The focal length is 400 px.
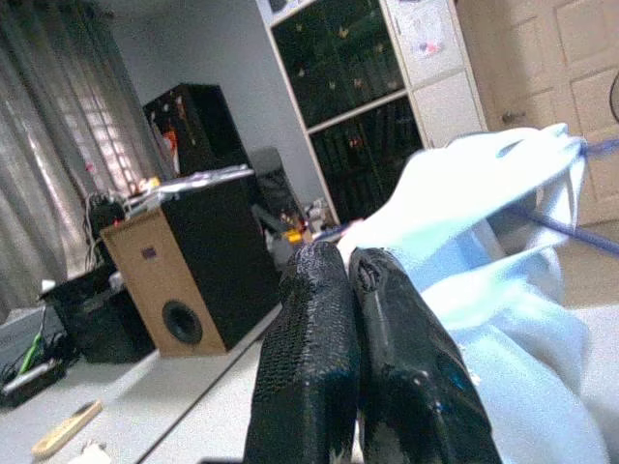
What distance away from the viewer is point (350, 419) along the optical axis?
0.197ft

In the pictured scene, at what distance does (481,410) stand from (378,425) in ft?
0.052

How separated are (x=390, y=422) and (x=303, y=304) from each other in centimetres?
2.3

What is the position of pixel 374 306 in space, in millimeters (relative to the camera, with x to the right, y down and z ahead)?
(11, 13, 67)

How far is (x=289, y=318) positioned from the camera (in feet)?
0.218

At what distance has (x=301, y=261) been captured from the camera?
81 mm

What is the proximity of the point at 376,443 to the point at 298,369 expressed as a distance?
20mm

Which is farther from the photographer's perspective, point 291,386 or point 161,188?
point 161,188

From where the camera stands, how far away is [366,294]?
72 millimetres

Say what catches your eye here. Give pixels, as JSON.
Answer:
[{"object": "wooden speaker", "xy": [185, 279]}]

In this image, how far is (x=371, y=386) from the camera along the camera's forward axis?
0.060 metres

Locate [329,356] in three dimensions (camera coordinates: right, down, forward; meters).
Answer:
(0.003, 0.018, 0.058)

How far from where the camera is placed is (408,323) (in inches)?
2.50

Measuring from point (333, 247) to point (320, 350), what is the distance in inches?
1.29

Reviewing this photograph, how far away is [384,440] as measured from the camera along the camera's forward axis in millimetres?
61

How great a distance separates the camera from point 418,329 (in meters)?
0.063
